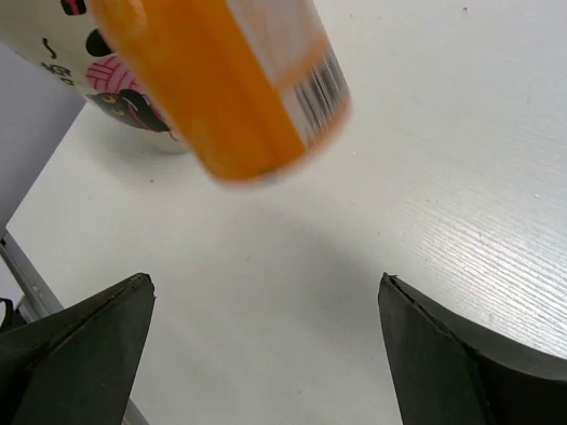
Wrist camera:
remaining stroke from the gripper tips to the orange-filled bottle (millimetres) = 33
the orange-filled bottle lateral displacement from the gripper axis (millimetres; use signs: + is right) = -9
